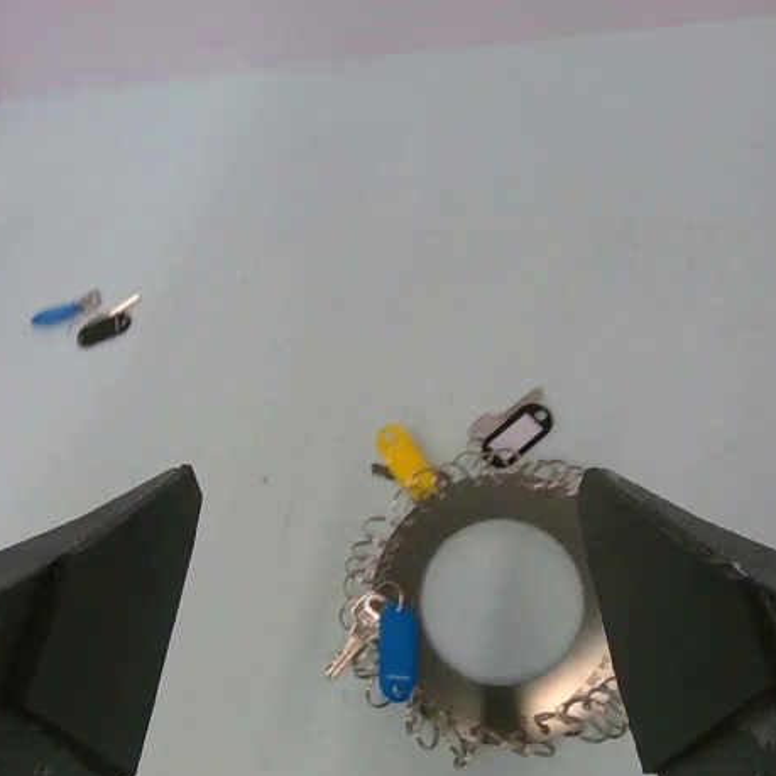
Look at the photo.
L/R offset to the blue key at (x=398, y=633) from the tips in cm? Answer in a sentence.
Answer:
With respect to the gripper tips, the lateral displacement of the blue key at (x=398, y=633) is 0.4 cm right.
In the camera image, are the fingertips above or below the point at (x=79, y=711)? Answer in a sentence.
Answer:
The fingertips appear above the point at (x=79, y=711) in the camera image.
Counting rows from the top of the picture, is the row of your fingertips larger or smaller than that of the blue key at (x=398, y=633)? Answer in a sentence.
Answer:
The row number is smaller for the fingertips.
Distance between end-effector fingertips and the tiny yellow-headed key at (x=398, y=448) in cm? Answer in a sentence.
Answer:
The separation between the fingertips and the tiny yellow-headed key at (x=398, y=448) measures 23.8 cm.
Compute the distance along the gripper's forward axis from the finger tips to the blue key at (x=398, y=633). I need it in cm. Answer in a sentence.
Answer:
For the fingertips to be even with the blue key at (x=398, y=633), the arm must advance 4.2 cm.
